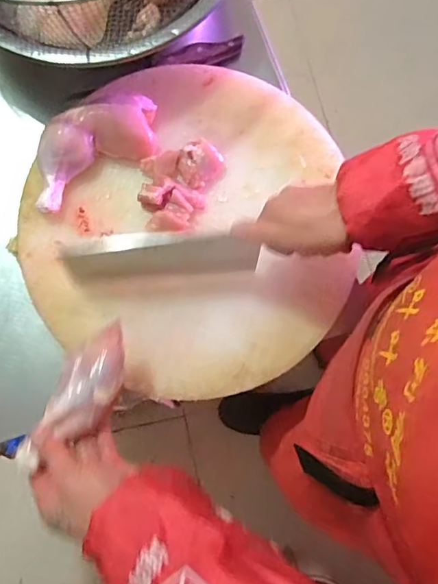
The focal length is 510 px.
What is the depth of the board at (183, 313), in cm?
61.2
